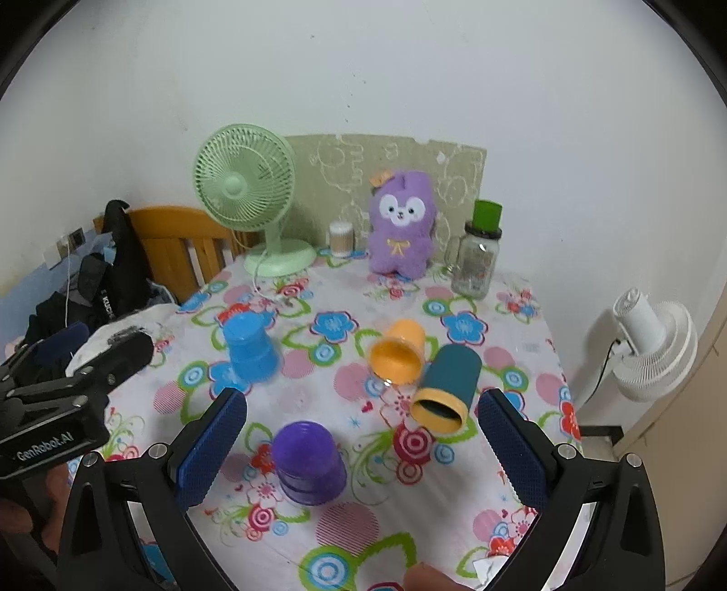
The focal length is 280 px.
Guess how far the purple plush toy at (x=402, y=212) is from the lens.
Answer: roughly 52.4 cm
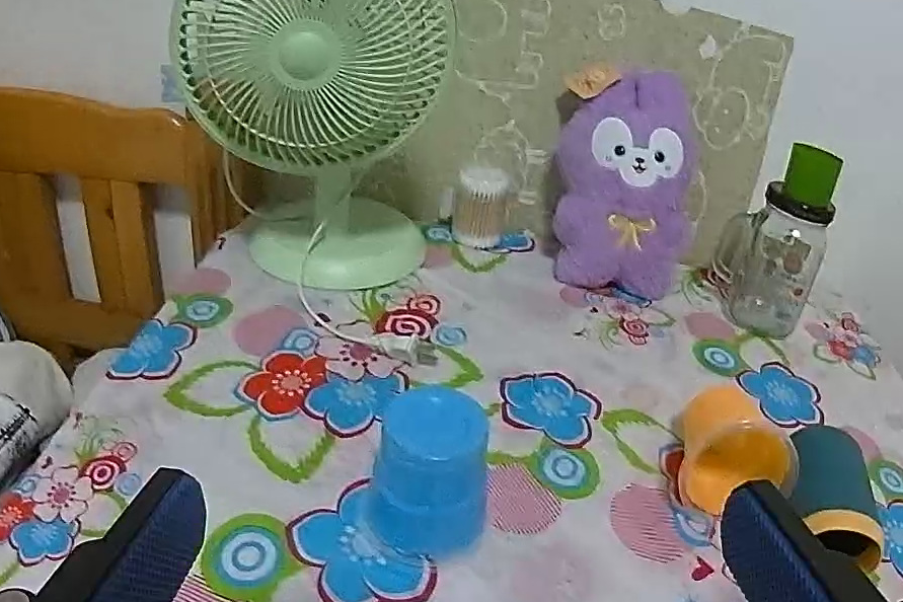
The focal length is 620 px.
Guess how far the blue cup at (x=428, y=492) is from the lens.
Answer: roughly 29.0 cm
